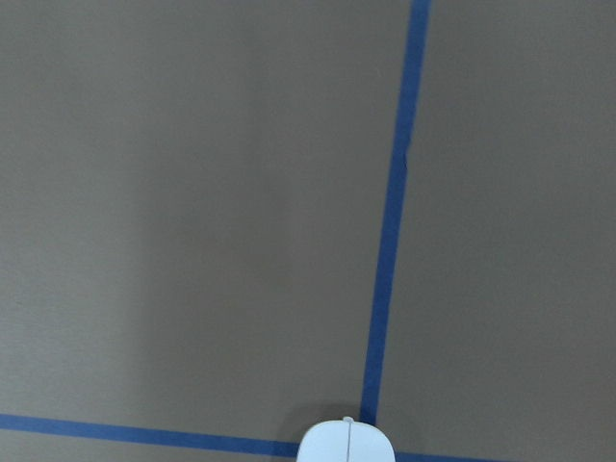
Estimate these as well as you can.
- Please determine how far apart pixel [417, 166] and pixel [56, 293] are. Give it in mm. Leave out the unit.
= 222
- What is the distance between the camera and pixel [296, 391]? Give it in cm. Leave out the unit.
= 27.2
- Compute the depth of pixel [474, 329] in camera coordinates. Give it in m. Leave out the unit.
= 0.264
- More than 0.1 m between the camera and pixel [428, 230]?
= yes
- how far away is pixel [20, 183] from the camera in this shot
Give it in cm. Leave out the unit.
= 25.3
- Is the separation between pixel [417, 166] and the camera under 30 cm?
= yes
